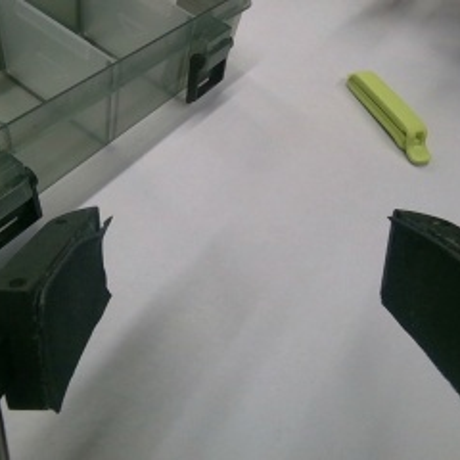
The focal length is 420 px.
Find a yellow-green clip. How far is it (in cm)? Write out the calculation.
Position in the image: (382, 102)
Opposite edges: (359, 72), (430, 158)
Size in the image = √((430 − 359)² + (158 − 72)²) = 112 px
True size ≈ 6.2 cm
Distance from the camera = focal length × true size ÷ size in the image = 420 × 6.2 ÷ 112 = 23.2 cm
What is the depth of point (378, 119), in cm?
22.6
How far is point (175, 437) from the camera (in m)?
0.119
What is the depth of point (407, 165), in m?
0.213
